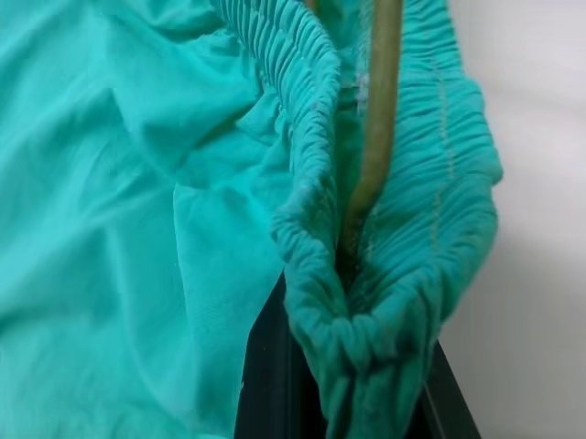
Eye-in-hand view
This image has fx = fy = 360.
Q1. Pixel (97, 204) to pixel (31, 283), how far? (Unit: cm)
A1. approx. 3.6 cm

Q2. How far does pixel (199, 160) sit from pixel (253, 32)? (Unit: cm)
A2. approx. 4.3 cm

Q3. Say the depth of pixel (223, 228). (Unit: cm)
A3. approx. 10.6 cm

